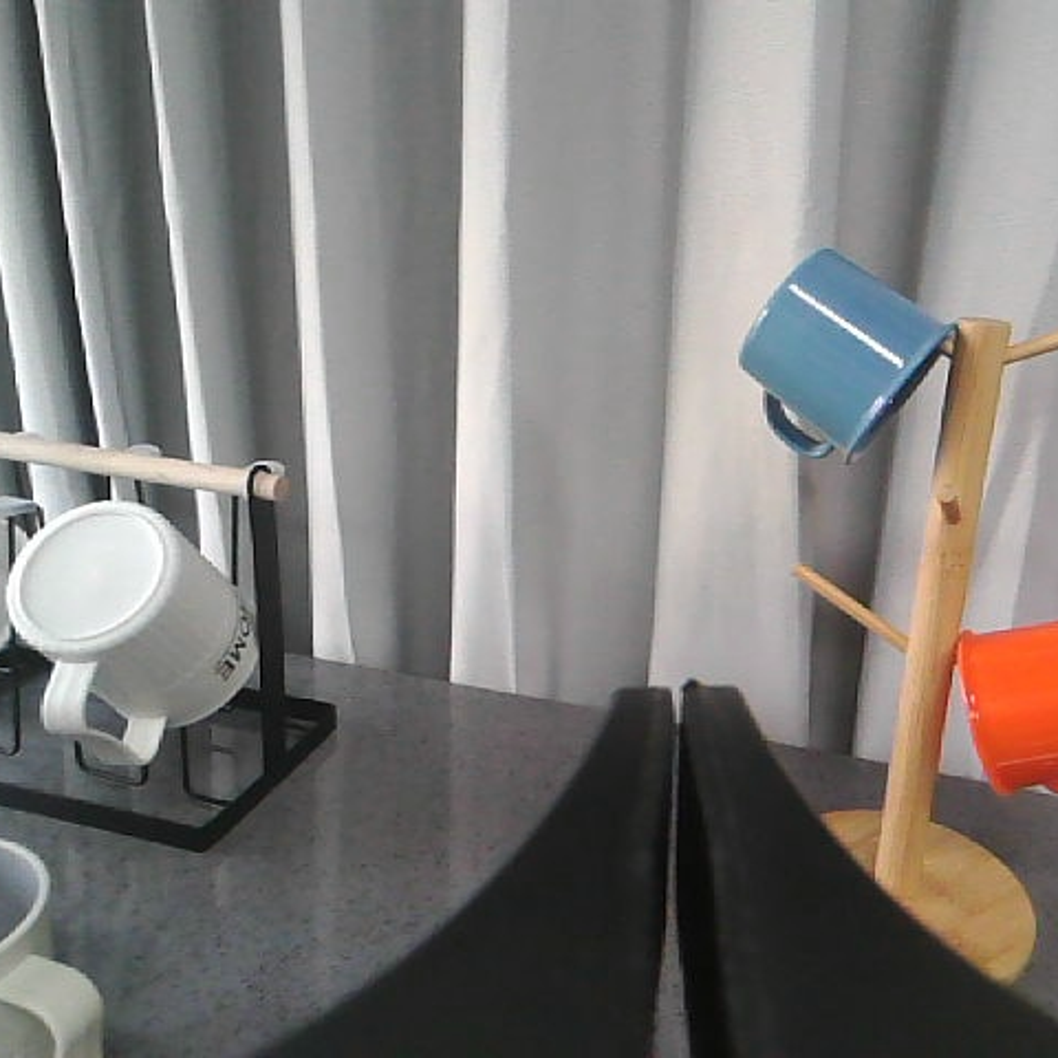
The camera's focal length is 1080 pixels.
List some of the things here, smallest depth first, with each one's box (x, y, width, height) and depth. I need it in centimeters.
1. blue mug: [741, 249, 213, 214], 44.5 cm
2. white mug: [9, 500, 249, 265], 48.9 cm

